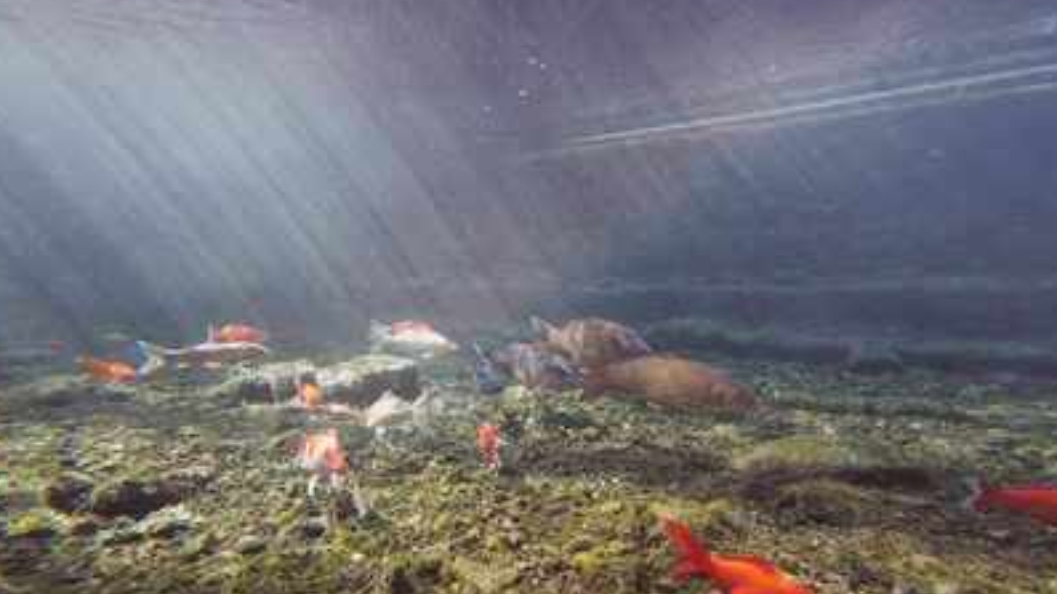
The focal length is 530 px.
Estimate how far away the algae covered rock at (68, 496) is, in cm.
329.5
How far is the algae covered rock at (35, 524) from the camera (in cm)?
297.1
